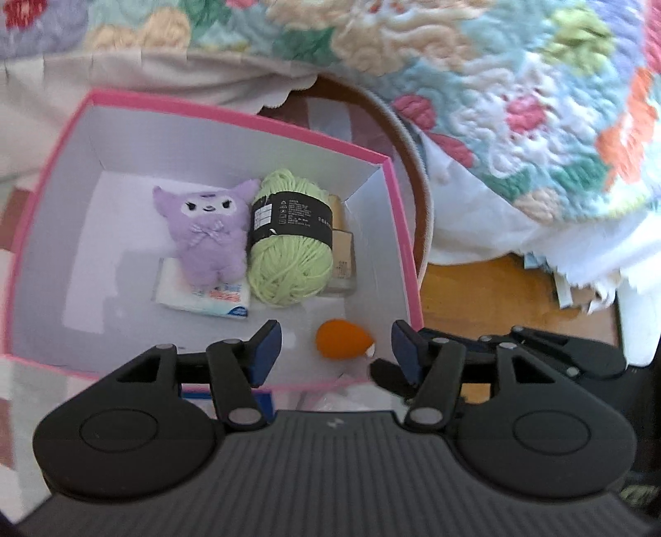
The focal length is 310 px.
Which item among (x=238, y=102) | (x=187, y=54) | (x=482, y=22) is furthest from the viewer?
(x=238, y=102)

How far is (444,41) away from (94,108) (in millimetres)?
278

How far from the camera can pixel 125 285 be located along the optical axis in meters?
0.225

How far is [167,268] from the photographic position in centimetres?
23.1

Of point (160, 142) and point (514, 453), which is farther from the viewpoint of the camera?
point (160, 142)

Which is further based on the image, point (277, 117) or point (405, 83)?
point (277, 117)

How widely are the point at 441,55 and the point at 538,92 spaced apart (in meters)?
0.093

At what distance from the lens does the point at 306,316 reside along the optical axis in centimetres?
29.9

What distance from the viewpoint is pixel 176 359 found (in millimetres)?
81

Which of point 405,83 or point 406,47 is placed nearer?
point 406,47

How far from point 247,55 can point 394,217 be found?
20.6 cm

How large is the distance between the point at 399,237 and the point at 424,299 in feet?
0.557

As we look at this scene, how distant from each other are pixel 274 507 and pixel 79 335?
0.837 feet

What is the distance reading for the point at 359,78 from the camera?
0.252 m

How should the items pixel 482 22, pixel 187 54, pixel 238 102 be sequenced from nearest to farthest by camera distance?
pixel 482 22
pixel 187 54
pixel 238 102

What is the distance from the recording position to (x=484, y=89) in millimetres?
205

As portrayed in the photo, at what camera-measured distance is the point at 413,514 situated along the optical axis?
0.035 m

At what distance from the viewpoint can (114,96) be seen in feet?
0.561

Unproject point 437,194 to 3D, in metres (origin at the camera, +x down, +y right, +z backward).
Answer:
(-0.068, 0.117, -0.326)

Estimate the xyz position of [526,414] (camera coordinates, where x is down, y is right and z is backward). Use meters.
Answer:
(0.037, 0.045, -0.054)

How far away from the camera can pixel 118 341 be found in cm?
20.6

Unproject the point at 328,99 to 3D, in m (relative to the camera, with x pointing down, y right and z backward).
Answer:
(-0.175, -0.006, -0.316)

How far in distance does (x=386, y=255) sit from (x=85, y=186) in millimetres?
287
